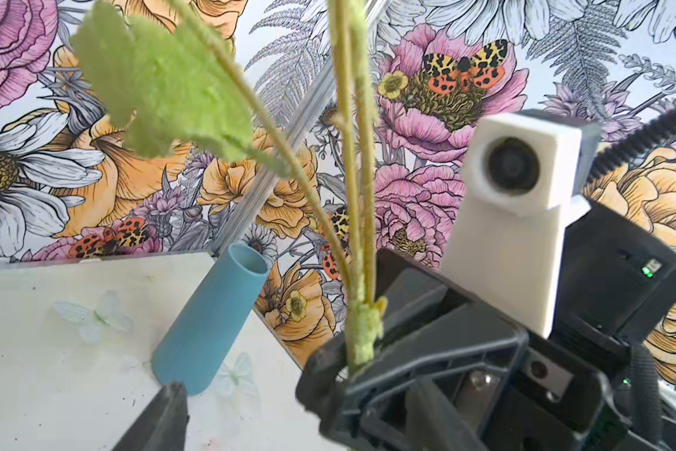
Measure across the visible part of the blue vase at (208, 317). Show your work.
True span ≈ 8.5 cm
Opposite edges: (187, 303), (237, 335)
Span in pixels = √((237 − 187)² + (335 − 303)²) = 59 px
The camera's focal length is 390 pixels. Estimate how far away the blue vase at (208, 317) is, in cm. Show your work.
Depth = focal length × true span / span in pixels = 390 × 8.5 / 59 = 56.2 cm
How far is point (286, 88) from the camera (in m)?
0.84
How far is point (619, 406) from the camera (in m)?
0.21
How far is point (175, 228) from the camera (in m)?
0.86
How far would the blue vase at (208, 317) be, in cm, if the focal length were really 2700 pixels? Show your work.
Depth = focal length × true span / span in pixels = 2700 × 8.5 / 59 = 389.0 cm
